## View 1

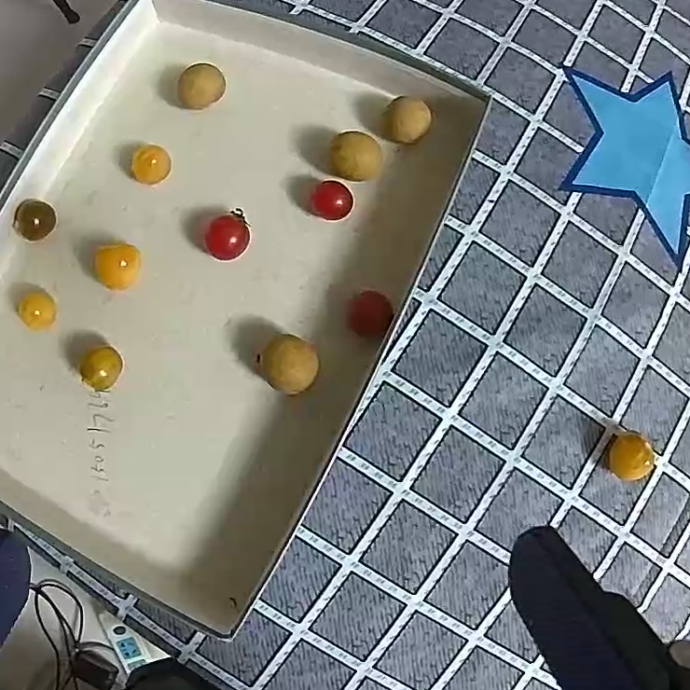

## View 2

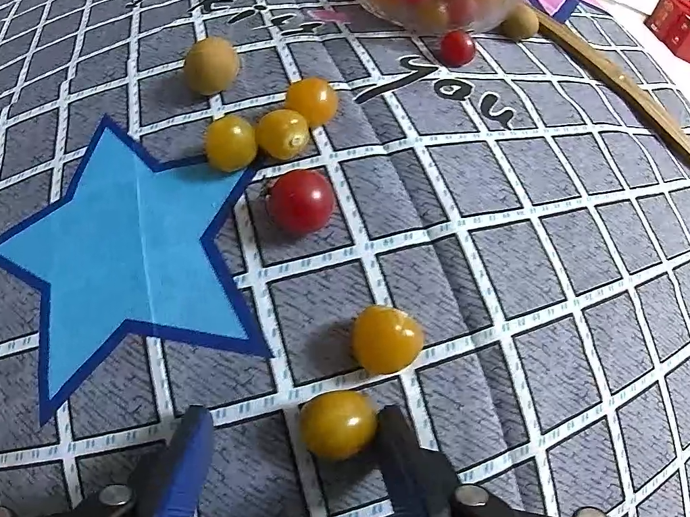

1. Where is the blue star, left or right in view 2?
left
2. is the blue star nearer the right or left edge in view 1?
right
